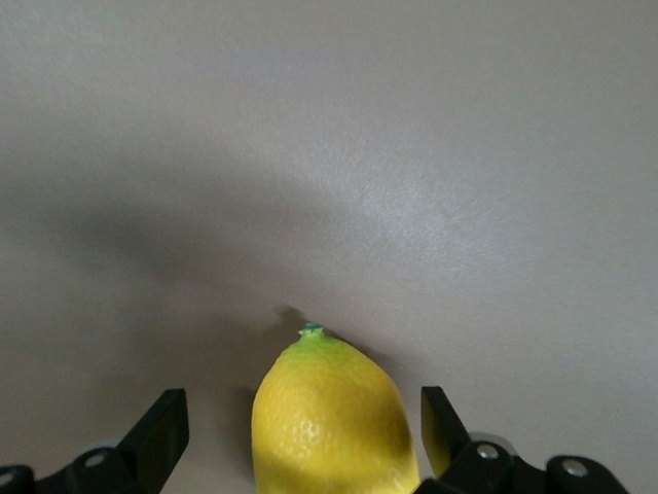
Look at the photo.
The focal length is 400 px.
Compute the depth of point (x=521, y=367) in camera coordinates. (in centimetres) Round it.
18

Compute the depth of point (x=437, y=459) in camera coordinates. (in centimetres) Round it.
13

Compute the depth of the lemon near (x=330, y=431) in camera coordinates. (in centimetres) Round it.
12

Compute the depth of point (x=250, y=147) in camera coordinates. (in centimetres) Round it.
16

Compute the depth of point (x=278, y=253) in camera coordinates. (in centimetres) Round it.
17

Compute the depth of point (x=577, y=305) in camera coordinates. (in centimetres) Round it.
18

